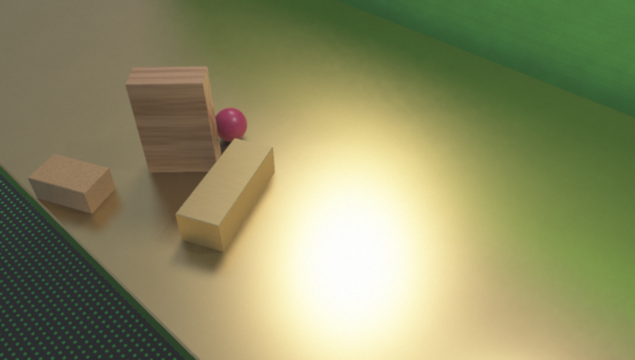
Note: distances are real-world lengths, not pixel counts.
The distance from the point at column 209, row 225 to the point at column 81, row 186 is 163 millimetres.
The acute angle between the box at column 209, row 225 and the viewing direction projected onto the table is 21°.
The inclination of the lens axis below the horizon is 42°.
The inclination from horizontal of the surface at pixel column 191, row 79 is 1°.
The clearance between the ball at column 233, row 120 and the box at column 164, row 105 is 12 millimetres.
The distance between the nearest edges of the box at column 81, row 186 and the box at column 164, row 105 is 43 millimetres.
